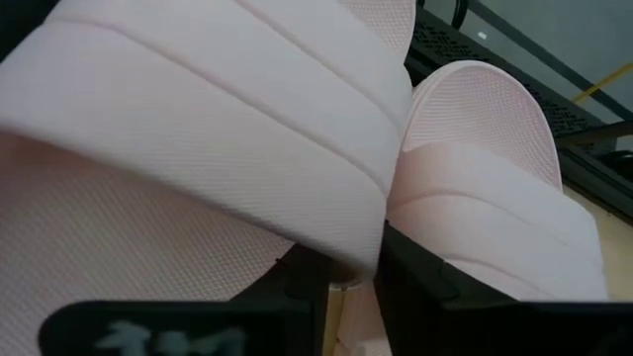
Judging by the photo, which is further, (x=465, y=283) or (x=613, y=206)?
(x=613, y=206)

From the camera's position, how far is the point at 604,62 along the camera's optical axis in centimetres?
148.5

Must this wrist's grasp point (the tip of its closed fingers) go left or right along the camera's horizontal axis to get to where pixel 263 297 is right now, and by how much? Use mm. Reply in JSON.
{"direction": "left", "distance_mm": 20}

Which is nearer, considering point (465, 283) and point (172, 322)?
point (172, 322)

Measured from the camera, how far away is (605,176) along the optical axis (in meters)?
0.243

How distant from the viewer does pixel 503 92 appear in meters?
0.143

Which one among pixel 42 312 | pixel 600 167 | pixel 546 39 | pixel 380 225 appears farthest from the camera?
pixel 546 39

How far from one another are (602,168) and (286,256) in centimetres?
28.2

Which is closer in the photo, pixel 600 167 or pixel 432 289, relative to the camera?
pixel 432 289

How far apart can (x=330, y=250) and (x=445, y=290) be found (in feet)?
0.094

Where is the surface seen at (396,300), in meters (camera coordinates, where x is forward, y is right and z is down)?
(0.078, 0.019, 0.030)

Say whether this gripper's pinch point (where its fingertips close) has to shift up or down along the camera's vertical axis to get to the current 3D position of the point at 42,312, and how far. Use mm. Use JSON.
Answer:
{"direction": "down", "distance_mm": 30}

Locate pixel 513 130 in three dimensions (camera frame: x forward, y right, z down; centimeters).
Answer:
(14.3, 8.8, -2.3)

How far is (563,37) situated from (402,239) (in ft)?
6.031

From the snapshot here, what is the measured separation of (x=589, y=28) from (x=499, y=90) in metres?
1.912

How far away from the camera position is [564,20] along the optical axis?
143.7 centimetres

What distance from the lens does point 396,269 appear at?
0.078 m

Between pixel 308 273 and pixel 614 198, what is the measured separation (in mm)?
299

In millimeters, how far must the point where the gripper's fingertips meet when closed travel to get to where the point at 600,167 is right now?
246

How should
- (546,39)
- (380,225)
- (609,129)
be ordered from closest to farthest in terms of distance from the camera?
(380,225)
(609,129)
(546,39)

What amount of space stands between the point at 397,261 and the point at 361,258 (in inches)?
0.40

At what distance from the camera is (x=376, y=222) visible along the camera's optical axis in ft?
0.291

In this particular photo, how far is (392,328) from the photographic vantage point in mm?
82

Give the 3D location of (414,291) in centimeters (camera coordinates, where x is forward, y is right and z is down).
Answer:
(6.8, 2.1, 2.4)

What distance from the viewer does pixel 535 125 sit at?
0.473 feet

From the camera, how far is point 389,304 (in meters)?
0.084

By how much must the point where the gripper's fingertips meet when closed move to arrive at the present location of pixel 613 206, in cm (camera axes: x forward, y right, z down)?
(14.6, 22.8, 0.3)
